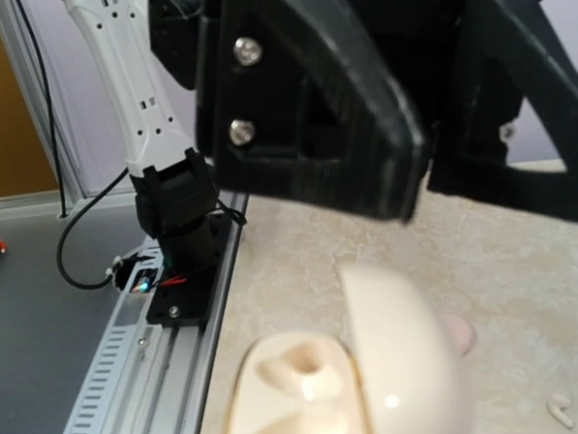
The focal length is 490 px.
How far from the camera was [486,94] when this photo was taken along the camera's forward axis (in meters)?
0.134

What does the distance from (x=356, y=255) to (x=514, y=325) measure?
0.644 ft

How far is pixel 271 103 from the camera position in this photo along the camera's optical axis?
0.124 metres

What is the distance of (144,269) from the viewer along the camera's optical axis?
0.610 m

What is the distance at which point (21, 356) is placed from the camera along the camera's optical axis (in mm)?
503

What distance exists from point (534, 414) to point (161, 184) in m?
0.403

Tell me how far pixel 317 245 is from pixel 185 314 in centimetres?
18.0

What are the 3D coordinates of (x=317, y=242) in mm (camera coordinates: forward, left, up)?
(601, -34, -31)

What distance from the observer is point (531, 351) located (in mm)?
416

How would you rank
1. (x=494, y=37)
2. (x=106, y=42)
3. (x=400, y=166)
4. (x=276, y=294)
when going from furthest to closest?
(x=276, y=294), (x=106, y=42), (x=494, y=37), (x=400, y=166)

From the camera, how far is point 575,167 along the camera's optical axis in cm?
9.7

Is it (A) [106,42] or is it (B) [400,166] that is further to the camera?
(A) [106,42]

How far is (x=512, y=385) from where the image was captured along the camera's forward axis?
392mm

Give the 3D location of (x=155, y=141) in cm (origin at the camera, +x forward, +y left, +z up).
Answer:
(47.4, 13.1, 7.4)

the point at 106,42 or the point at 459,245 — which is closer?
the point at 106,42

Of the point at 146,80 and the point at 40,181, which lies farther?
the point at 40,181

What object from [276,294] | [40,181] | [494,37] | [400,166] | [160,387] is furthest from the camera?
[40,181]

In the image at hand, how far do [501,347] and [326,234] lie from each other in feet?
0.848

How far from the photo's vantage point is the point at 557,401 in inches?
14.39

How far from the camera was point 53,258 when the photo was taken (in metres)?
0.658

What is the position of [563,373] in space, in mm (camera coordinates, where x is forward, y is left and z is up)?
(389, -241, -137)

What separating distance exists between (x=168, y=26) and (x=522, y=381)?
0.389 meters

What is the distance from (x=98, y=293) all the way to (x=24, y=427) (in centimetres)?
19.3
